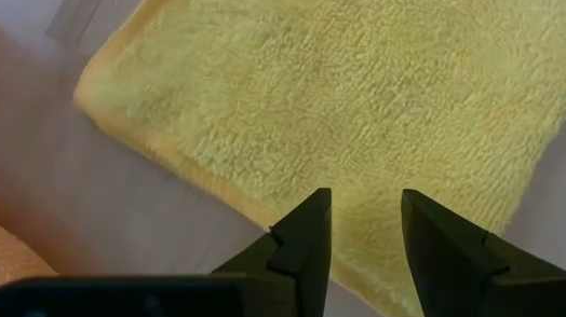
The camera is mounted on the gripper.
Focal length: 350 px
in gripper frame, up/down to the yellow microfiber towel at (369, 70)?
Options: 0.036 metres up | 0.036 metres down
0.036 metres up
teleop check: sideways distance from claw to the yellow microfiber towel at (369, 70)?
0.003 metres to the right.
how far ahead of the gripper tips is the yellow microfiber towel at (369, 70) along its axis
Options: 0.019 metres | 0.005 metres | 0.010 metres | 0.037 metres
0.037 metres
